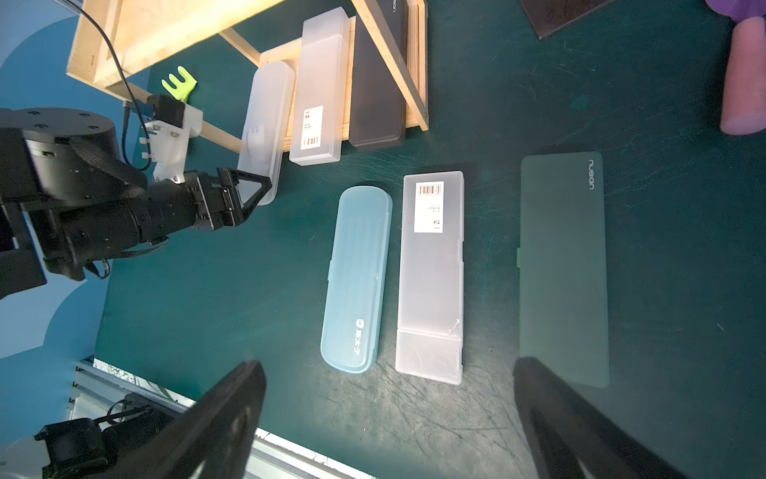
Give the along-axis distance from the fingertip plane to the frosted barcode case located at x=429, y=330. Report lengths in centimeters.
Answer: 15.0 cm
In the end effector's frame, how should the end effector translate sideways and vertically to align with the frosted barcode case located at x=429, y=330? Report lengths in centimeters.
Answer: Right by 4.9 cm, down by 13.3 cm
